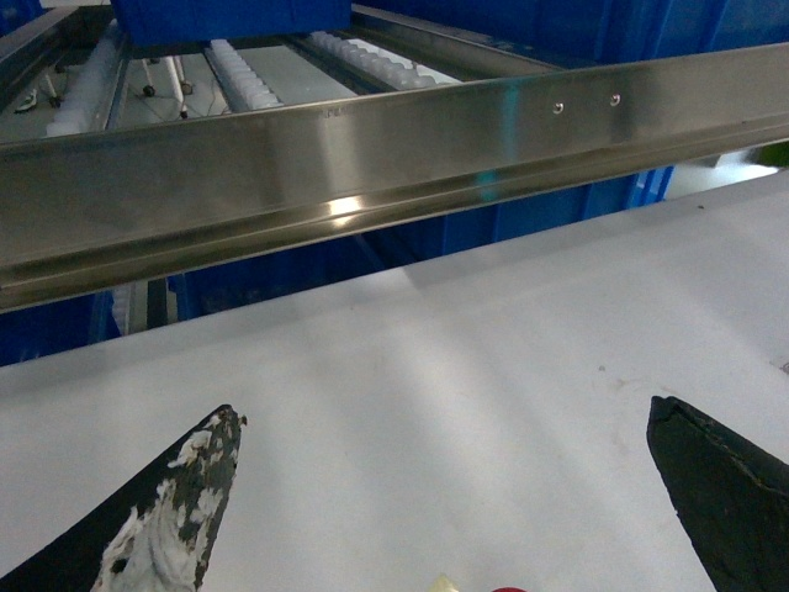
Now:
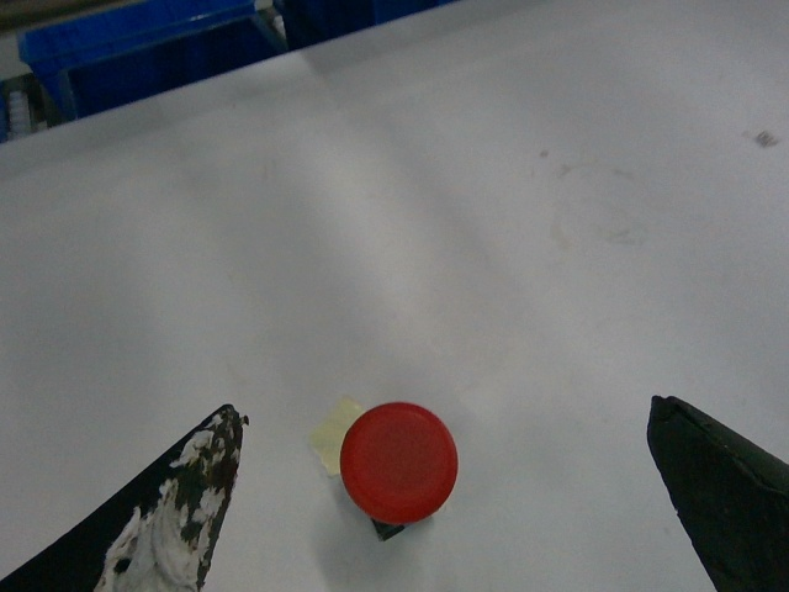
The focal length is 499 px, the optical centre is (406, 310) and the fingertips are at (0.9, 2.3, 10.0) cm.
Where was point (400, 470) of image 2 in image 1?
out of view
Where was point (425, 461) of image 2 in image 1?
out of view
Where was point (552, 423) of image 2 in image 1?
out of view
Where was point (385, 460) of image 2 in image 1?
out of view
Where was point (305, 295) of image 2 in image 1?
[408, 477]
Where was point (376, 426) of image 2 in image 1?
out of view
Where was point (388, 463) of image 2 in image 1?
out of view
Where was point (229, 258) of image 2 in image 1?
[347, 437]
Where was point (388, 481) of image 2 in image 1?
out of view
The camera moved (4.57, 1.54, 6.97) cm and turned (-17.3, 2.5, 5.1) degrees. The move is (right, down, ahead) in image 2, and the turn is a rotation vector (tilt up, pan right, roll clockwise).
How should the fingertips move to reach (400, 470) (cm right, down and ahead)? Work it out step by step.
In image 1: out of view, so can't triangulate
Depth ≈ 15.6 cm
Right of the camera = (x − centre x) × depth / focal length = (400 − 406) × 15.6 / 499 = -0.2 cm
Down from the camera = (y − centre y) × depth / focal length = (470 − 310) × 15.6 / 499 = 5.0 cm
Offset = (right, down, depth) − fingertips = (-0.2, 5.0, 15.6) − (0.9, 2.3, 10.0) = (-1.1, 2.7, 5.6) cm
Between the fingers? no
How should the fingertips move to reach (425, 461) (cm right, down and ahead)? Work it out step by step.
In image 1: out of view, so can't triangulate
Depth ≈ 15.8 cm
Right of the camera = (x − centre x) × depth / focal length = (425 − 406) × 15.8 / 499 = 0.6 cm
Down from the camera = (y − centre y) × depth / focal length = (461 − 310) × 15.8 / 499 = 4.8 cm
Offset = (right, down, depth) − fingertips = (0.6, 4.8, 15.8) − (0.9, 2.3, 10.0) = (-0.3, 2.5, 5.8) cm
Between the fingers? no
